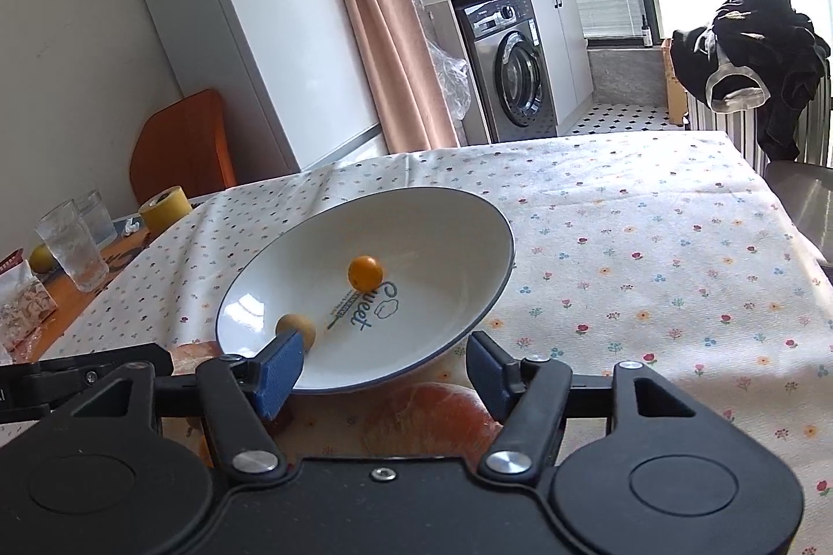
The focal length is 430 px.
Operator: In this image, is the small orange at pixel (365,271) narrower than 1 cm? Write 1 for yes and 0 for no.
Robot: 0
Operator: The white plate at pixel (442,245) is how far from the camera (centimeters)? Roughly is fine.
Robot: 31 cm
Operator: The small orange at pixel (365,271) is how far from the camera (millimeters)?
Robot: 305 mm
